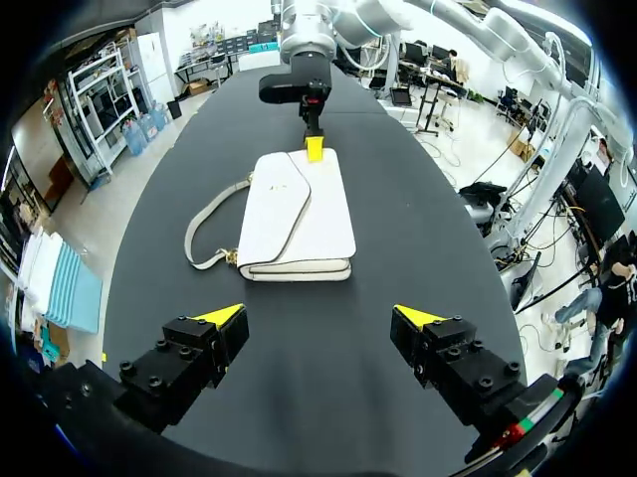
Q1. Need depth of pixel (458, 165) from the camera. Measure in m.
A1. Approximately 1.711 m.

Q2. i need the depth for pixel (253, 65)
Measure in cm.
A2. It's 115.1 cm away.

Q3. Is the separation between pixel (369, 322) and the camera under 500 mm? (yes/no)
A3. Yes.

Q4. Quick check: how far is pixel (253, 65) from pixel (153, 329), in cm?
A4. It's about 174.4 cm.

